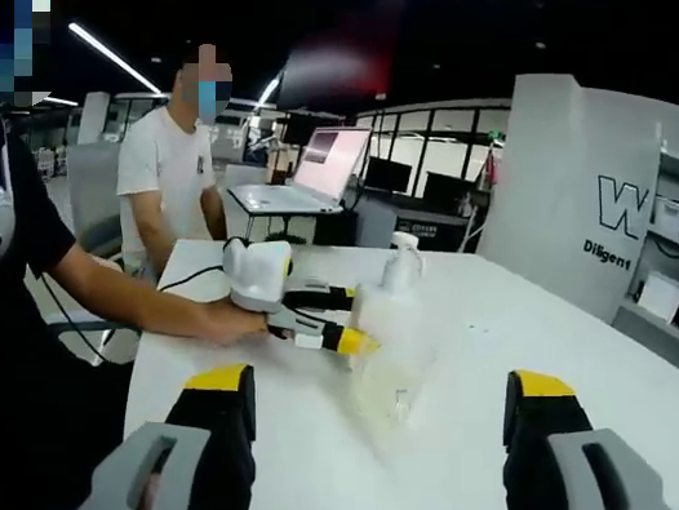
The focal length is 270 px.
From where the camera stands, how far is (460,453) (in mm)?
216

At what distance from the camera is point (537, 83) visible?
1.833 meters

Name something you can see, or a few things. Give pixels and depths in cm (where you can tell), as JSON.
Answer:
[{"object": "cup", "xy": [396, 397], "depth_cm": 24.8}, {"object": "open laptop", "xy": [319, 172], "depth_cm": 80.2}, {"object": "white shirt", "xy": [165, 180], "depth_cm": 63.6}, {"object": "bottle", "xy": [390, 296], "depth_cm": 30.8}, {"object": "cable", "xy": [190, 276]}]

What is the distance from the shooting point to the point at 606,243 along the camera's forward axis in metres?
1.517

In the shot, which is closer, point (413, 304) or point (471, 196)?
point (413, 304)

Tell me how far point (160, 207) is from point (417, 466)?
772 mm

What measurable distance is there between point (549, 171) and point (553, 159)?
0.128 meters

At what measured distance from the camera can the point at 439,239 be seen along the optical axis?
2.581m

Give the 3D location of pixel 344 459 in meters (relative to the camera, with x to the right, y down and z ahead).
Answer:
(-0.002, 0.197, 0.209)

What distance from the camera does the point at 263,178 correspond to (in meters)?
4.085

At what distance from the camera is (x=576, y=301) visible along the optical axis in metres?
1.783

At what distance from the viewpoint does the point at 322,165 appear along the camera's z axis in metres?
0.803

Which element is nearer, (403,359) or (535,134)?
(403,359)

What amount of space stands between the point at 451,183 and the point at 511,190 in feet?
2.672

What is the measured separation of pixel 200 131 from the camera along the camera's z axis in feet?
2.443

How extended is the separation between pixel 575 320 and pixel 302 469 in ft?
2.787

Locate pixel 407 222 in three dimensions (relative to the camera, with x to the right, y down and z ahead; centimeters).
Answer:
(59.6, -28.5, 233.7)

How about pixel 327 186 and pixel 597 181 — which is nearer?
pixel 327 186
